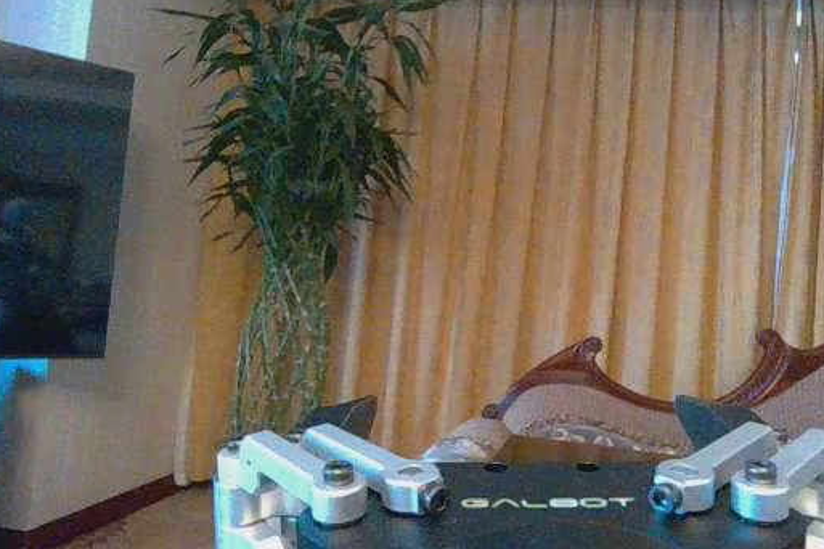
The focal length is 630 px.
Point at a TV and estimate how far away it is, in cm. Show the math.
Position in the image: (52, 109)
Edges: (56, 55), (56, 357)
Apparent size = 357 - 55 = 302 px
True size ≈ 93.7 cm
Distance = focal length * true size / apparent size = 630 * 93.7 / 302 = 195.5 cm
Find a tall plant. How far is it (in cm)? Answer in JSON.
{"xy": [294, 145], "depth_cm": 200.6}
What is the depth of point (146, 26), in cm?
246.8
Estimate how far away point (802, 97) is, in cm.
254.5
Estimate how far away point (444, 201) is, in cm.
275.2
